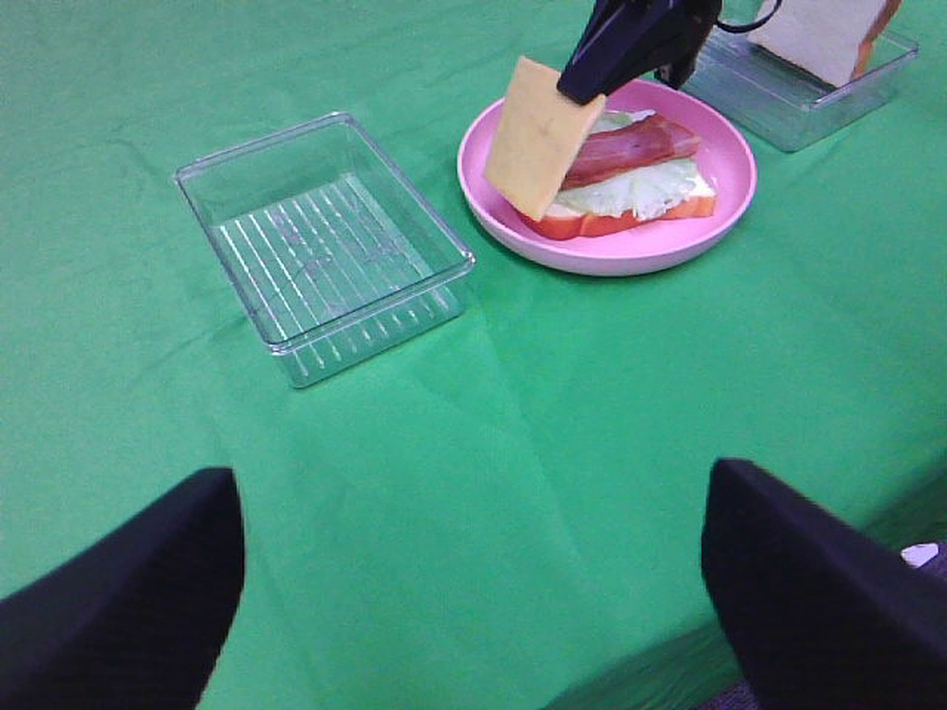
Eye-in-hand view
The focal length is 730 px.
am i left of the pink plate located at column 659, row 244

Yep.

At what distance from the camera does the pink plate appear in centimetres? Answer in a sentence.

The distance between the lens and the pink plate is 50.3 cm.

